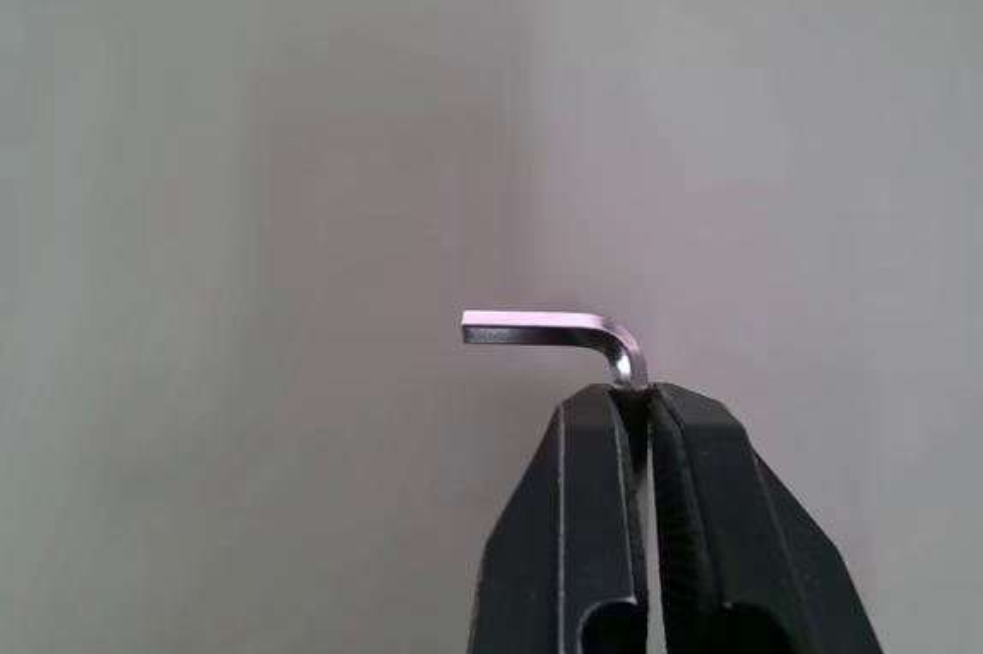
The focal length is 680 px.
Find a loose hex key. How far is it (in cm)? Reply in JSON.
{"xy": [540, 327], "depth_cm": 9.4}
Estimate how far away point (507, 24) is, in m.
0.12
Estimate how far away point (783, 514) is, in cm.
6.7
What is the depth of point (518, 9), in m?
0.12
